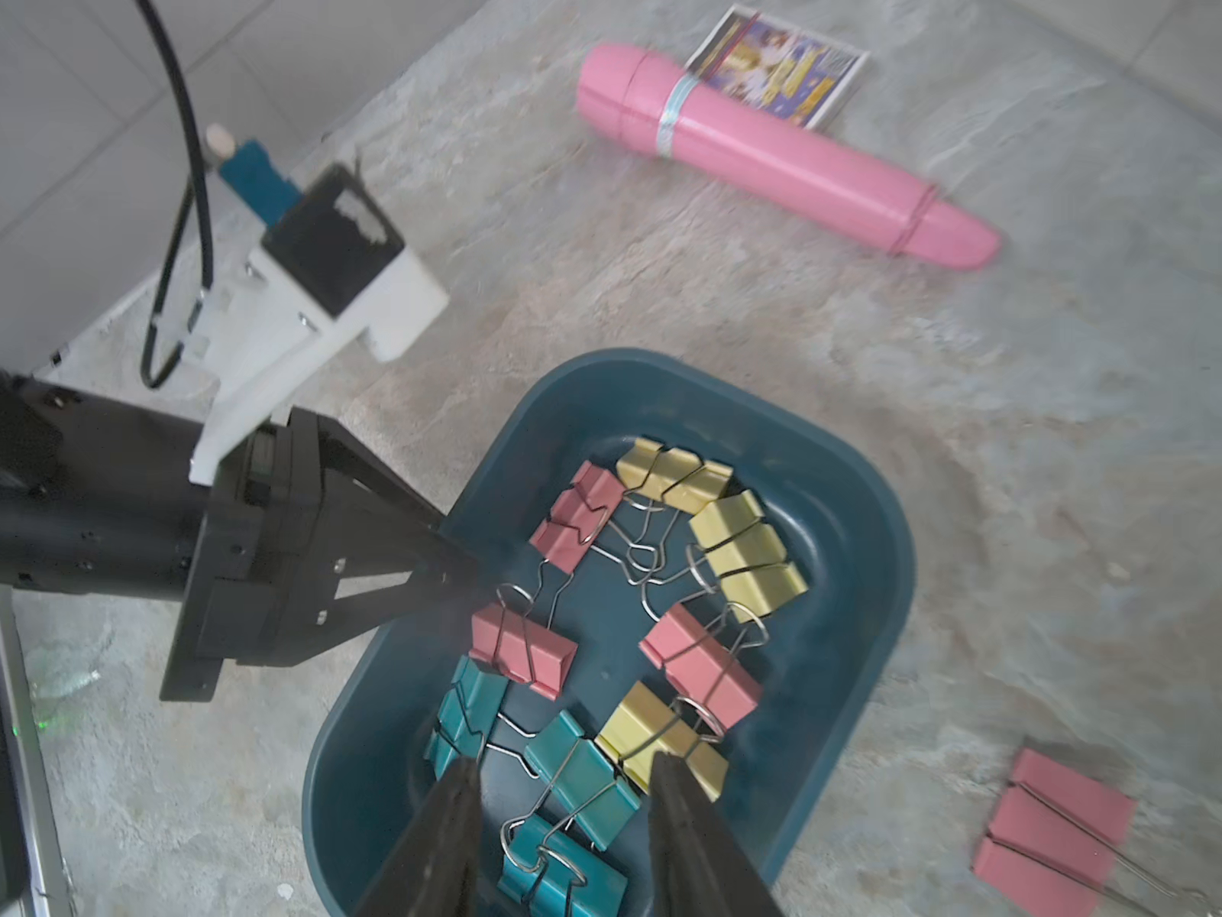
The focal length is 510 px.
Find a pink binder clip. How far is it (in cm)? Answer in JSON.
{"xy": [589, 501], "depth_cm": 25.3}
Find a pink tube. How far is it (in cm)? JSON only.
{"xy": [838, 186], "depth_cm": 25.5}
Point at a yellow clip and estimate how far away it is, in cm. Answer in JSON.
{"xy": [762, 587], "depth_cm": 22.0}
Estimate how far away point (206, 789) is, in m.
0.294
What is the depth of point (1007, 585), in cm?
22.1
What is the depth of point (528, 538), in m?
0.274
